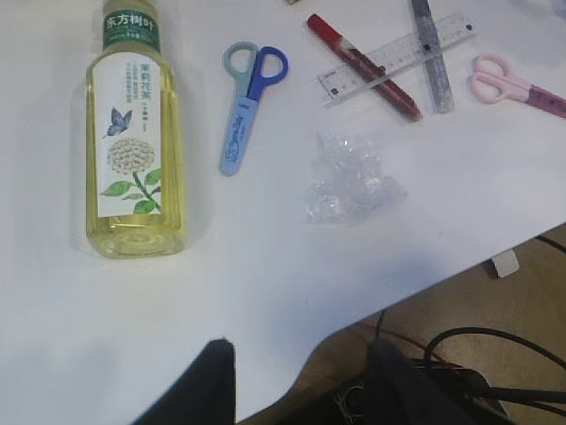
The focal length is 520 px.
Rotate this image 180 degrees: would the bottle near 134,172 then appear higher than the scissors near 511,85? Answer in JSON. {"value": "yes"}
Would the scissors near 511,85 have to shift left in the image to move horizontally toward the bottle near 134,172? Answer in JSON. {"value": "yes"}
To separate the bottle near 134,172 from the scissors near 511,85 by inserting the gripper between them, on which side of the scissors near 511,85 does it enter in the image, right or left? Answer in JSON. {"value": "left"}
